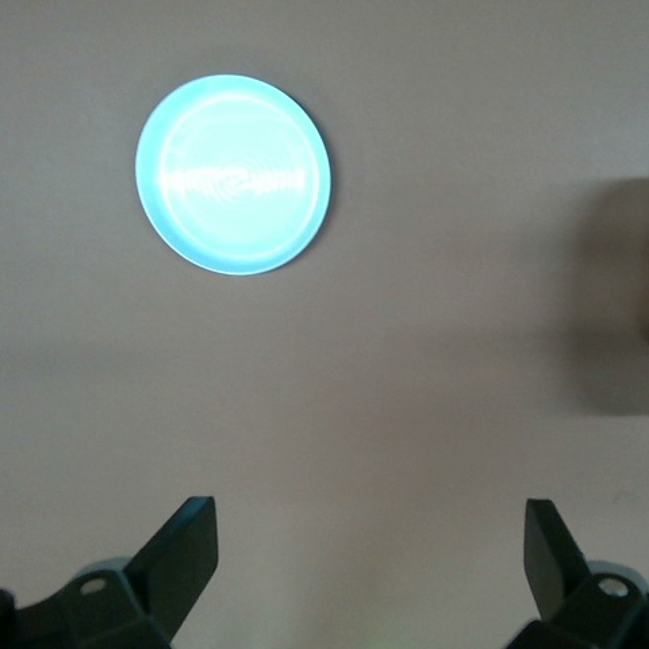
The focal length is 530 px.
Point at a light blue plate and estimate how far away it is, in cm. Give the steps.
Pixel: (231, 165)
Edge pixels: (233, 76), (233, 273)
Span in the image = 273 - 76 = 197 px
Physical span: about 18.4 cm
Distance from the camera = focal length * physical span / span in the image = 530 * 18.4 / 197 = 49.5 cm
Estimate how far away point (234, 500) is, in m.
0.60
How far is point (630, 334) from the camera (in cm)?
56.7
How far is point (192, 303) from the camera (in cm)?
54.6
